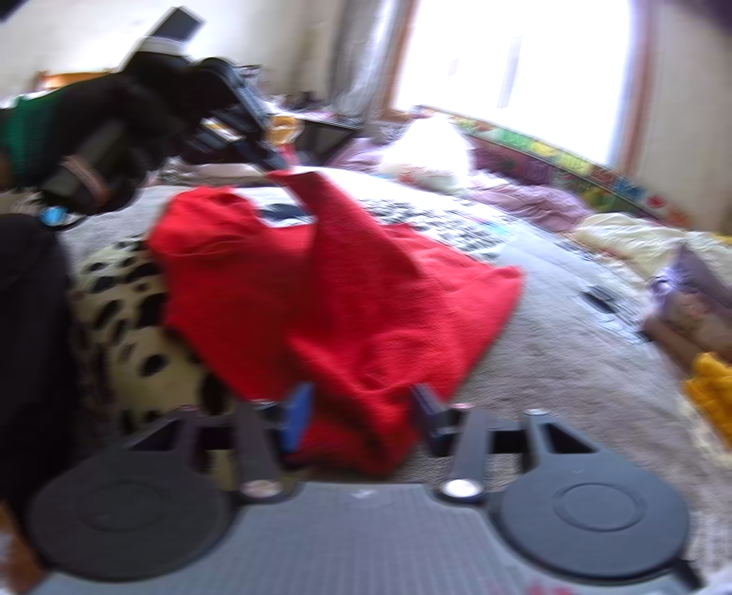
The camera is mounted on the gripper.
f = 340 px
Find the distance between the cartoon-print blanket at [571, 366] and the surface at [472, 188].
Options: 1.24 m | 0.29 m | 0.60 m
1.24 m
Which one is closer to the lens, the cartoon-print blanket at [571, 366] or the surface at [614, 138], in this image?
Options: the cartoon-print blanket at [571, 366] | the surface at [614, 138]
the cartoon-print blanket at [571, 366]
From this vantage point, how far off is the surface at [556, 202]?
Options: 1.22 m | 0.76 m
1.22 m
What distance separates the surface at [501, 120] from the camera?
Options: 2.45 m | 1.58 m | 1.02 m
1.58 m
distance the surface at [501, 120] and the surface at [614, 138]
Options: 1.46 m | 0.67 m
0.67 m
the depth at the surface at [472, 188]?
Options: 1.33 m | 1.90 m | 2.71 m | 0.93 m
1.33 m
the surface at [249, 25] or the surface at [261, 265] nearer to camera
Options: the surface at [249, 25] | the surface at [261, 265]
the surface at [261, 265]
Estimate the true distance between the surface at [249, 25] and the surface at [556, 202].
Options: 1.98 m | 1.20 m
1.98 m
